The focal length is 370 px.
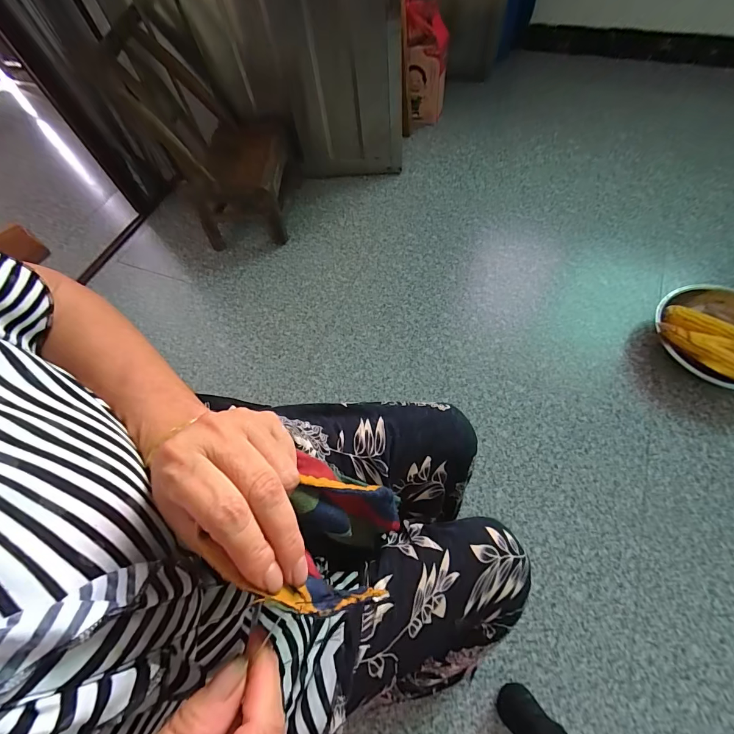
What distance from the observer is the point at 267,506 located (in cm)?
16.0

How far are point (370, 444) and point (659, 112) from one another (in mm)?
1853

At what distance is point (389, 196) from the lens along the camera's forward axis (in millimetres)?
1231

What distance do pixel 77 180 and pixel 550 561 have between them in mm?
2553

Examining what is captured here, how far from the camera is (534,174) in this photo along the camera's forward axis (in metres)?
1.289

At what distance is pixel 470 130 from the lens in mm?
1370

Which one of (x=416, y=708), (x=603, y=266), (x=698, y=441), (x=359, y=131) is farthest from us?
(x=359, y=131)

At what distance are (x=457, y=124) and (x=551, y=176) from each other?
41.7 centimetres

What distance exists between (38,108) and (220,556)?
2473mm

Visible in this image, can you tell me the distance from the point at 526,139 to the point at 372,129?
585 mm

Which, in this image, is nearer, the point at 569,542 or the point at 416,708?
the point at 416,708

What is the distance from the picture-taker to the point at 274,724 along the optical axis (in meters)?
0.143

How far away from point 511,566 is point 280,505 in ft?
1.039

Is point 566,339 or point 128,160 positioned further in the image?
point 128,160

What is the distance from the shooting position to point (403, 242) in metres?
1.137

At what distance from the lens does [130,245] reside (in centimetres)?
121.3

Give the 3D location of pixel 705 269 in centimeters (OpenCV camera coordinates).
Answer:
(97.1, -28.1, 105.1)

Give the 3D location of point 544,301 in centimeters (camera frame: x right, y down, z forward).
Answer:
(49.0, -18.1, 100.9)

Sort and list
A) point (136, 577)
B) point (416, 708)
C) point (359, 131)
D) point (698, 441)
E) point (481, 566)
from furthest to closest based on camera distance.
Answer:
point (359, 131), point (698, 441), point (416, 708), point (481, 566), point (136, 577)

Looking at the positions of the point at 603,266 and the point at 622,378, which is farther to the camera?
the point at 603,266

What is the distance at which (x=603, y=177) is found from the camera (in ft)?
4.168

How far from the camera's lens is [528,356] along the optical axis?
0.934 metres

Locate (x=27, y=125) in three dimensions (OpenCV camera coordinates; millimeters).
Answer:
(-1590, -1131, 1712)
